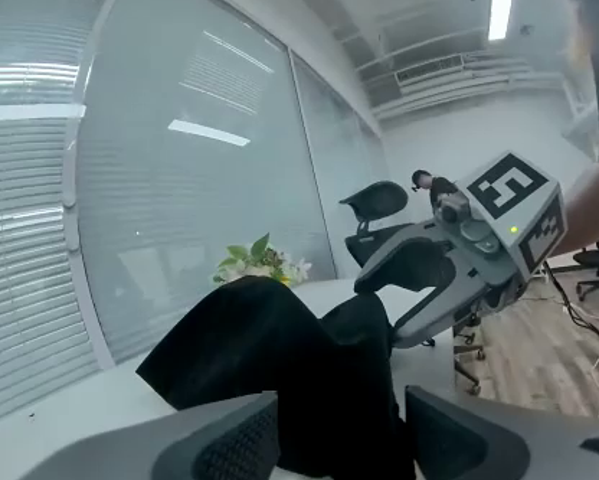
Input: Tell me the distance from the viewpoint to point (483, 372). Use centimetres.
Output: I'd estimate 86 centimetres.
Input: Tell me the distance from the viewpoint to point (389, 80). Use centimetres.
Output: I'd estimate 272 centimetres.
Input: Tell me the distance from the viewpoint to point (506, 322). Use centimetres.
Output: I'd estimate 127 centimetres.
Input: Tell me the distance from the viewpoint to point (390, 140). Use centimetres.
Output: I'd estimate 309 centimetres.
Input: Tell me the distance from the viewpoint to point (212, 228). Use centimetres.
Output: I'd estimate 71 centimetres.
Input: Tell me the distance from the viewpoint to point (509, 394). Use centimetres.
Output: I'd estimate 62 centimetres.
